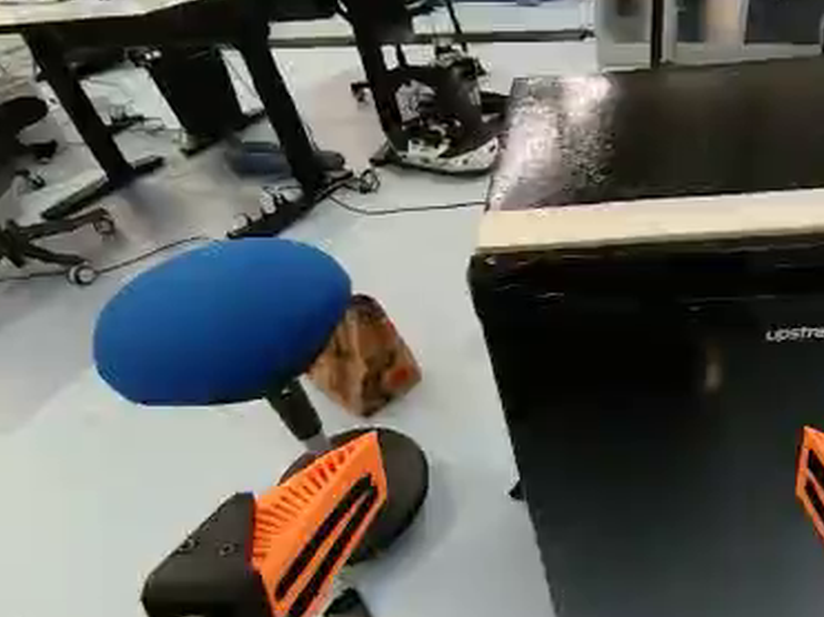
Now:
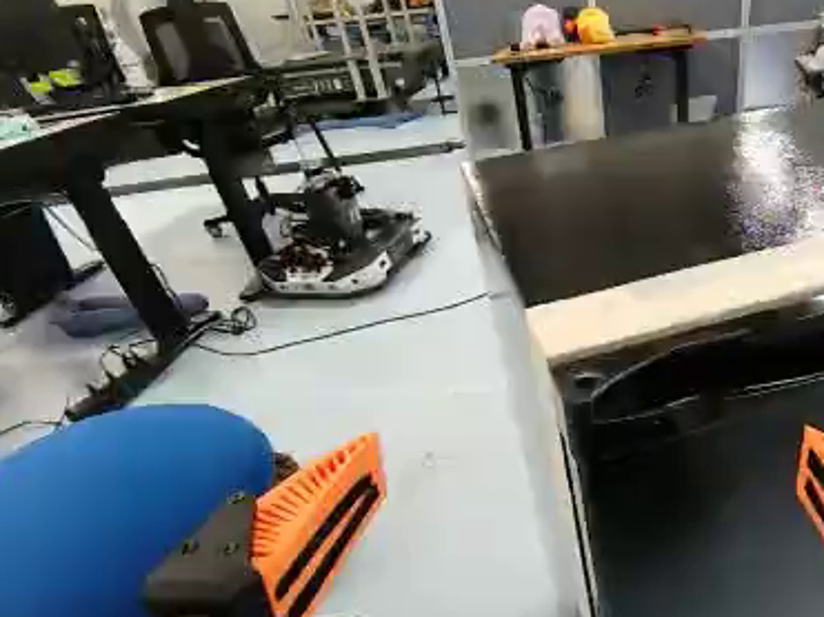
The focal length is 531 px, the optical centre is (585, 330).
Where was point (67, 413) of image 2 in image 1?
[228, 236]
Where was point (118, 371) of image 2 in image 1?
[269, 209]
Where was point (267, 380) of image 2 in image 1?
[381, 238]
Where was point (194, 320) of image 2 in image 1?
[331, 175]
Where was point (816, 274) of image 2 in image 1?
[699, 223]
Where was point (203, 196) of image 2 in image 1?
[352, 58]
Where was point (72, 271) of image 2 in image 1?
[242, 114]
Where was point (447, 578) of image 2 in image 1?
[486, 425]
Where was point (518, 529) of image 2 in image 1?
hidden
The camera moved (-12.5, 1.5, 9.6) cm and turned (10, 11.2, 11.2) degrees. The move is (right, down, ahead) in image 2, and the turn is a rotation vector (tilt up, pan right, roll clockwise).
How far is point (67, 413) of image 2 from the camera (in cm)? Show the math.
Same point in image 1: (228, 236)
Lens distortion: too large to triangulate
Depth: about 154.3 cm
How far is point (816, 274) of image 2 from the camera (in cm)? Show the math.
Same point in image 1: (699, 223)
Lens distortion: small
Without the rotation = (699, 223) rotated by (-10, -11.2, -11.2) degrees = (580, 309)
Shift in x = 580 - 816 = -236 px
Pixels from centre = 580 - 585 = -5 px
Depth = (focal length * move right - pixels from centre * move ahead) / shift = (531 * (-12.5) - (-5) * 9.6) / (-236) = (-6637.5 - (-48)) / (-236) = -6589.5 / (-236) = 27.9 cm
